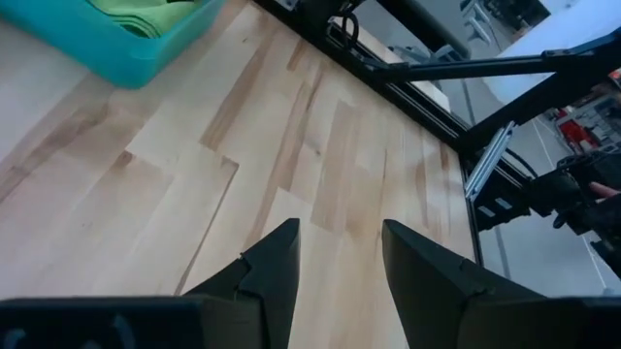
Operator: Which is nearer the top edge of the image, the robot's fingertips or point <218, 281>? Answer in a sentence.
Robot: The robot's fingertips are nearer the top of the image than point <218, 281>.
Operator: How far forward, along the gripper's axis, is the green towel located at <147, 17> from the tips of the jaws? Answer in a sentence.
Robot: The approach depth from the fingertips to the green towel located at <147, 17> is about 18.3 centimeters.
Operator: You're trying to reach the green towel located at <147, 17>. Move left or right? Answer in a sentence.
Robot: To grasp the green towel located at <147, 17>, the jaws have to slide left.
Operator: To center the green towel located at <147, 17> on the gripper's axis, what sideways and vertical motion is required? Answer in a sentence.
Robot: The sideways and vertical offset from the gripper's axis to the green towel located at <147, 17> is 14.4 centimeters left and 9.1 centimeters up.
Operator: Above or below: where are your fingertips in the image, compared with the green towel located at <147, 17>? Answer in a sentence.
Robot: The fingertips appear below the green towel located at <147, 17> in the image.
